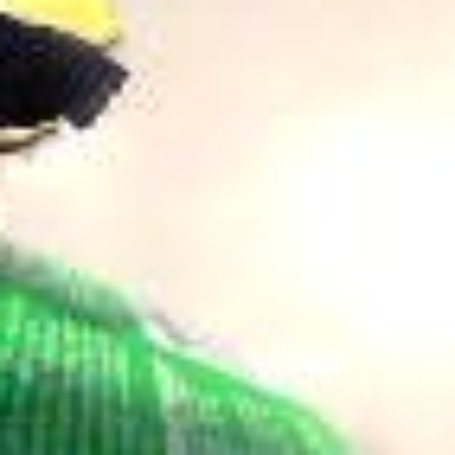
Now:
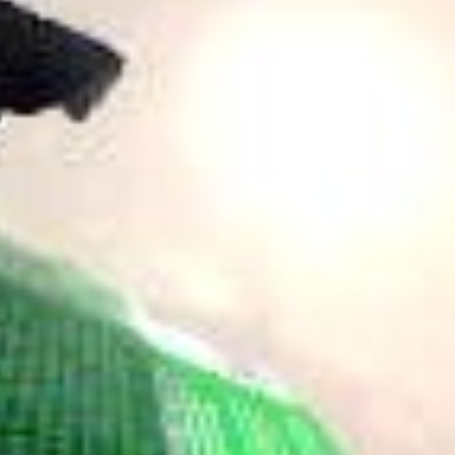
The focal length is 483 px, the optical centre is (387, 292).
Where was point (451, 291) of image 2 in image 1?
out of view
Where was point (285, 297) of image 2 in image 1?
[374, 381]
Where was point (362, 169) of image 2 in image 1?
[439, 254]
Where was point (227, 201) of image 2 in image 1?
[314, 294]
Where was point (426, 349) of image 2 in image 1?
out of view
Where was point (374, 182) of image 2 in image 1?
[452, 264]
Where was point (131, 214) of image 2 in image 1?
[228, 310]
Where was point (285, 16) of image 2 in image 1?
[353, 122]
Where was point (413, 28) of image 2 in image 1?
out of view
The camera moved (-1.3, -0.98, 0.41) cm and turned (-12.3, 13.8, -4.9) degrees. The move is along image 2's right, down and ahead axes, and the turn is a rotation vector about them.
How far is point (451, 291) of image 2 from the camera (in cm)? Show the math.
In image 1: out of view, so can't triangulate
Depth ≈ 20.6 cm
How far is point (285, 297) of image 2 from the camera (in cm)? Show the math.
In image 1: (374, 381)
Lens distortion: small
Without the rotation = (374, 381) rotated by (12.3, -13.8, 4.9) degrees = (252, 271)
Disparity in x = 252 − 285 = -33 px
Pixels from centre = 252 − 387 = -135 px
Depth = (focal length × move right − pixels from centre × move ahead) ÷ disparity = (483 × (-1.3) − (-135) × 0.41) ÷ (-33) = (-627.9 − (-55.35)) ÷ (-33) = -572.55 ÷ (-33) = 17.3 cm
